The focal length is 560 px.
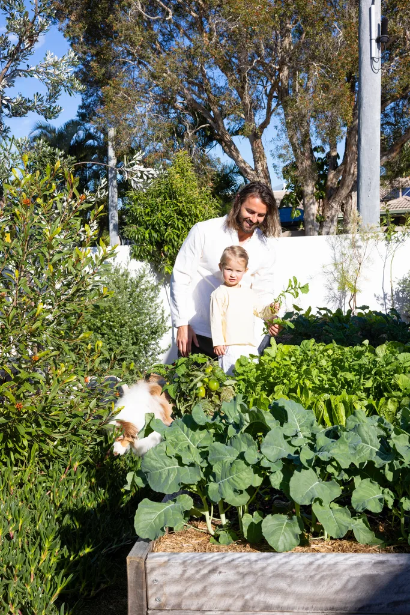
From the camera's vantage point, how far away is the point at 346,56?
44.5 feet

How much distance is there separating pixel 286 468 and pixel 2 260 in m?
2.14

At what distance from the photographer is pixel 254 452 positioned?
183cm

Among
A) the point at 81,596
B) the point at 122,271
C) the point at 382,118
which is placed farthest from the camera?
the point at 382,118

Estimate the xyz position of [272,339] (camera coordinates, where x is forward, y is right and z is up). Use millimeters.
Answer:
(3387, 410, -192)

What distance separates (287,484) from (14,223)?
2.33m

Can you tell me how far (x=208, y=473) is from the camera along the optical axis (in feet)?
6.21

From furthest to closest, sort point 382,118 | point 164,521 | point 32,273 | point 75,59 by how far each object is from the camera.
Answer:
point 382,118 → point 75,59 → point 32,273 → point 164,521

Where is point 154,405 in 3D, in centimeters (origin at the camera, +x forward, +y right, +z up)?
(424, -38, -75)

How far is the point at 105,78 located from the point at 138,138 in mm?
3055

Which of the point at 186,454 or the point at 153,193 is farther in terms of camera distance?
the point at 153,193

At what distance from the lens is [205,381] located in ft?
9.88

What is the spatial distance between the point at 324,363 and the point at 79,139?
21.4m

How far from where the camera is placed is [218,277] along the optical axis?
4.36 metres

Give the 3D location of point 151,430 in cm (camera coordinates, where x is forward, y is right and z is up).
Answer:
(215, -21, -48)

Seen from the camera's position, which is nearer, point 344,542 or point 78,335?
point 344,542

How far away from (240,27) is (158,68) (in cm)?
244

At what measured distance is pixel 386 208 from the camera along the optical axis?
929 centimetres

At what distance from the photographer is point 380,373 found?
267 cm

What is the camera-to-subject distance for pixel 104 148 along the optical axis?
22.7m

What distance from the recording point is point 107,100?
1527 cm

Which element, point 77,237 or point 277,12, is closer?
point 77,237

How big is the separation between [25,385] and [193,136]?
49.4 feet
